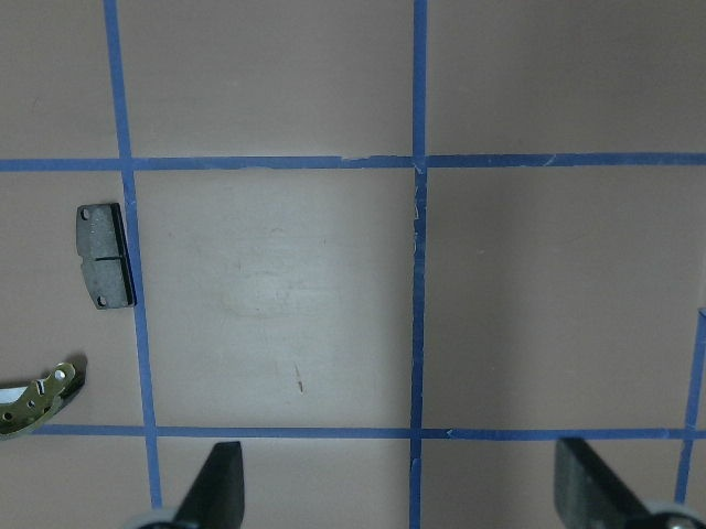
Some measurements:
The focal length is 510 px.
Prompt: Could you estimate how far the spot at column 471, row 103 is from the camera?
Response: 15.9 inches

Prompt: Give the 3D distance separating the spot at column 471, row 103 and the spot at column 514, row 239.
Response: 4.6 inches

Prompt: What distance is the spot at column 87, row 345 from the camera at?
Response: 17.9 inches

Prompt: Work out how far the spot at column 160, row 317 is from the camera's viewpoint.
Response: 17.6 inches

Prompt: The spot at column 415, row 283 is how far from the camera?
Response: 17.1 inches

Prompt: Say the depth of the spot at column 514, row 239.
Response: 16.7 inches

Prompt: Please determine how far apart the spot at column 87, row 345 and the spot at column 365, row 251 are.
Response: 10.3 inches

